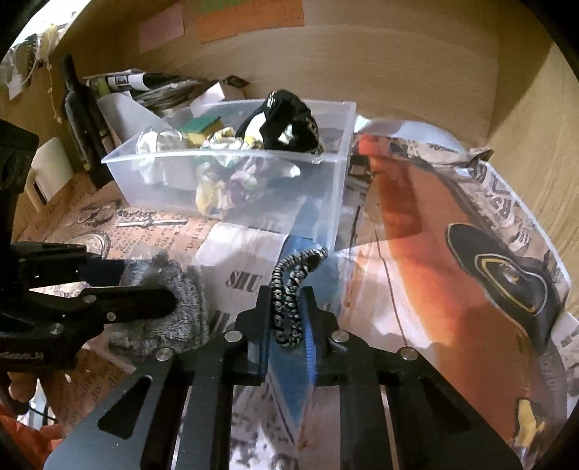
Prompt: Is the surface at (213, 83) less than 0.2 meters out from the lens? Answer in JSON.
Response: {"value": false}

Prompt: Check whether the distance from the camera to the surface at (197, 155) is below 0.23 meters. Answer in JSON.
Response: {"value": true}

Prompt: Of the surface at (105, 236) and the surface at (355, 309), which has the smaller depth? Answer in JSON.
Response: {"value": "surface at (355, 309)"}

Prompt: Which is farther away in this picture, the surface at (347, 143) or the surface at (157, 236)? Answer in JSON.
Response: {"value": "surface at (157, 236)"}

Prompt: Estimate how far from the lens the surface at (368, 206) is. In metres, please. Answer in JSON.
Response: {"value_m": 0.20}

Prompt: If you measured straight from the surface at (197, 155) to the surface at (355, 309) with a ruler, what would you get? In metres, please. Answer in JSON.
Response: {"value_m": 0.15}

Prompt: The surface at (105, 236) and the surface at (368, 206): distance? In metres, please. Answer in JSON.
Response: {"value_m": 0.29}

